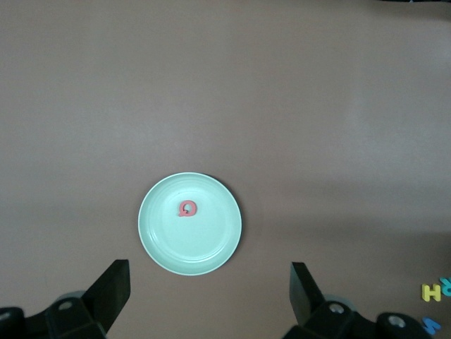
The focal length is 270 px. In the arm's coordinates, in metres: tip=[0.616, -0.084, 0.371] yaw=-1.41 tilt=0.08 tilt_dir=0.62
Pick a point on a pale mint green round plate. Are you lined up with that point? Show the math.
Pale mint green round plate: at (192, 245)
Where the gripper would land: (229, 202)
Offset right in the image ≈ -0.077 m
Offset up in the image ≈ -0.086 m
Image right, in the arm's axes = (cos(yaw), sin(yaw)) = (cos(-1.41), sin(-1.41)) = (0.160, -0.987)
Image up, in the arm's axes = (-sin(yaw), cos(yaw)) = (0.987, 0.160)
Move = offset right * image right + offset up * image up = -0.077 * (0.160, -0.987) + (-0.086) * (0.987, 0.160) = (-0.097, 0.062) m
Goal = tip + move = (0.616, -0.084) + (-0.097, 0.062) = (0.519, -0.022) m
Distance to move = sqrt((-0.097)^2 + 0.062^2) = 0.115 m
Lined up (within 0.02 m)? 0.115 >= 0.02, so no
